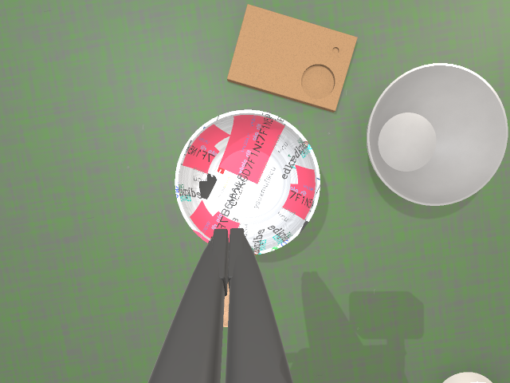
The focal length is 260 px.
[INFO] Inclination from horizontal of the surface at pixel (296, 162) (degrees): 56°
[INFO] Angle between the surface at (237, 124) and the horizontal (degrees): 68°
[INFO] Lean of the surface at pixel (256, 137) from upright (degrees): 44°
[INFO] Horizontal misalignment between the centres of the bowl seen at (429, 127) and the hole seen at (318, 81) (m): 0.136 m
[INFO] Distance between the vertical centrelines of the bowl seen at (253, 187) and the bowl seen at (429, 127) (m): 0.206 m
